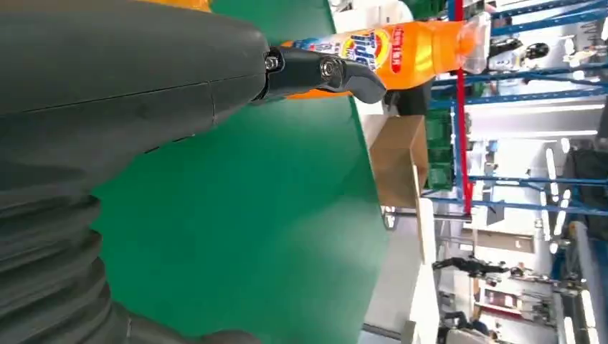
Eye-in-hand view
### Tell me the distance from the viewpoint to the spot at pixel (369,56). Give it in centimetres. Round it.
39 centimetres

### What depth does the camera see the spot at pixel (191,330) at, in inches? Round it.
13 inches

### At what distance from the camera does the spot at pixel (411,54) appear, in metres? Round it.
0.37 metres

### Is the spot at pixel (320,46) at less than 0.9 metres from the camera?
yes

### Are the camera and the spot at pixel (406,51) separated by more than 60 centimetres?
no

